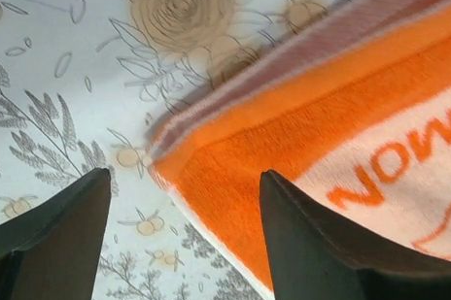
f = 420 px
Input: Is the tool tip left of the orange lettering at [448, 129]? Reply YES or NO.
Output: YES.
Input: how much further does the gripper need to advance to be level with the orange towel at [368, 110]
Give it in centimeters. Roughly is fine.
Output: 5
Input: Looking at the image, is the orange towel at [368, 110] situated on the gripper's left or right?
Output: right
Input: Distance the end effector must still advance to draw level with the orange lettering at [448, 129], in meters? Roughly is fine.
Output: 0.05
